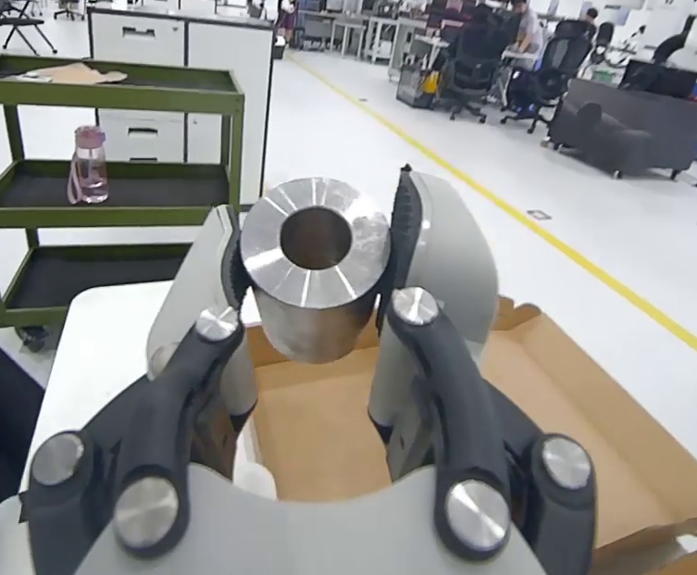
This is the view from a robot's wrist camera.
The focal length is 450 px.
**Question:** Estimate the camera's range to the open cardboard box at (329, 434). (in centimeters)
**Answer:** It's 50.6 cm away.

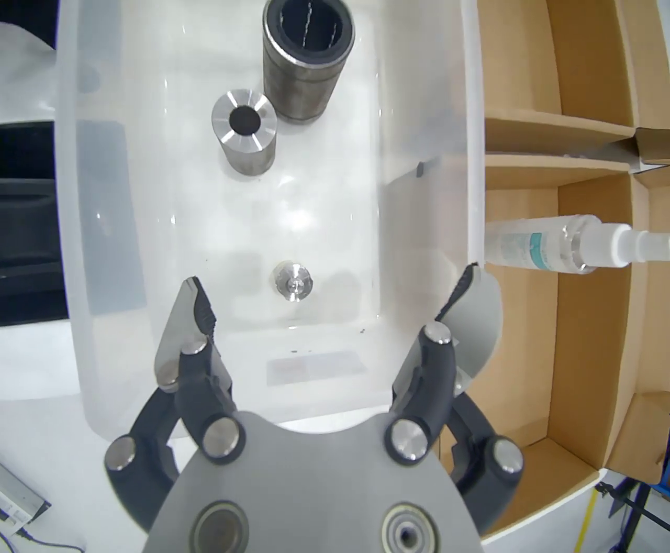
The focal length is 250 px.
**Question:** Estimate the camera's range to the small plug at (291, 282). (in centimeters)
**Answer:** It's 16.6 cm away.

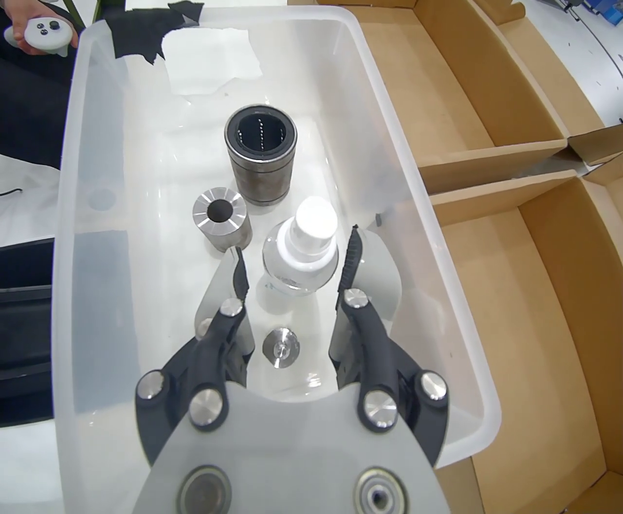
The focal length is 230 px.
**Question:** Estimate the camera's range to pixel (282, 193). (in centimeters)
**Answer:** It's 21.3 cm away.

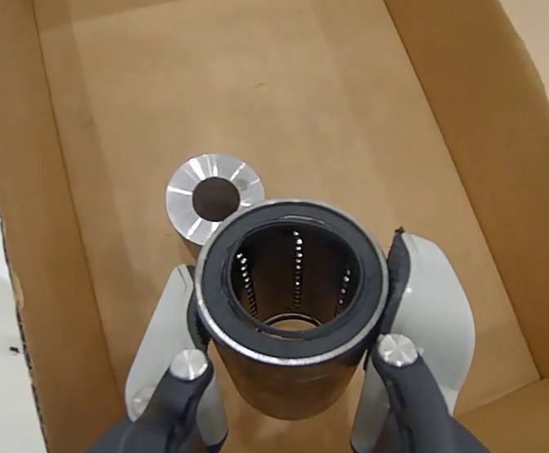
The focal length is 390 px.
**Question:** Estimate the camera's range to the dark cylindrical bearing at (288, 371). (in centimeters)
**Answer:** It's 9.3 cm away.

